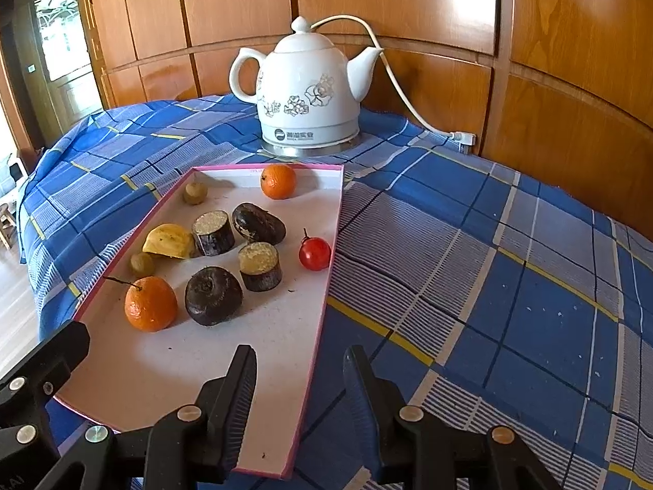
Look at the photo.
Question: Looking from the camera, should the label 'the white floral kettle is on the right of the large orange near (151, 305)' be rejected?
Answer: No.

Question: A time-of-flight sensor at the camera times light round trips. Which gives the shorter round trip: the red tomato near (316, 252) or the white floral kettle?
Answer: The red tomato.

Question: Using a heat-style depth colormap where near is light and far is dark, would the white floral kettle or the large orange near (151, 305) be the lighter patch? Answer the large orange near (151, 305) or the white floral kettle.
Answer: The large orange.

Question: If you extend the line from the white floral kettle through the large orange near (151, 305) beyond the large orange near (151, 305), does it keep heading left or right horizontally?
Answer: Left.

